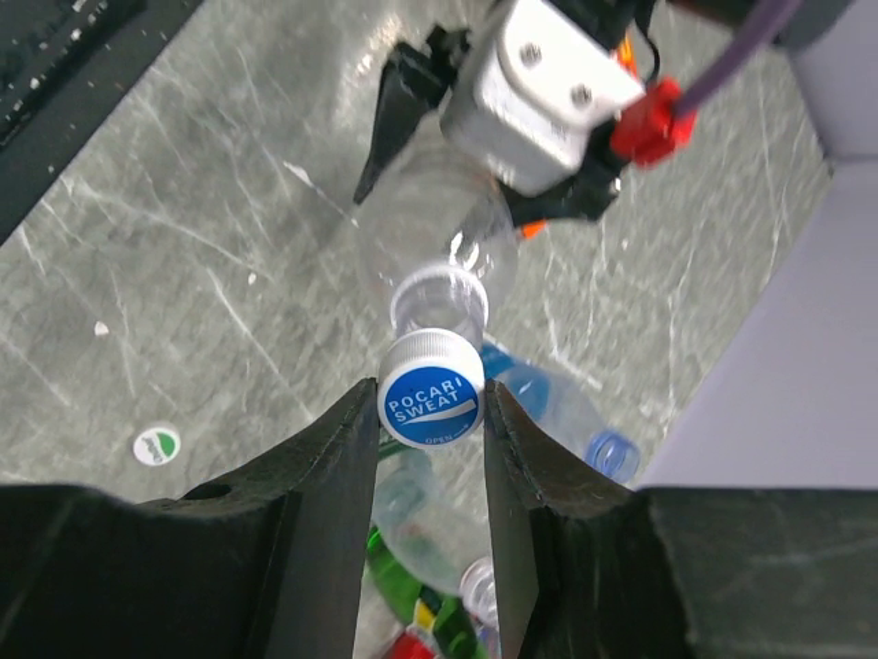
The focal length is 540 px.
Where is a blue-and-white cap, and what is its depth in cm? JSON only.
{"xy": [431, 371], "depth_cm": 13.8}
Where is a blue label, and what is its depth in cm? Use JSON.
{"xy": [431, 405], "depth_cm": 14.2}
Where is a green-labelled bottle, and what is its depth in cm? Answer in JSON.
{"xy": [436, 614], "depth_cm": 43.6}
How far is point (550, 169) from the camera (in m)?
0.167
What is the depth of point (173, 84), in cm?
35.4
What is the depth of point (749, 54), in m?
0.127
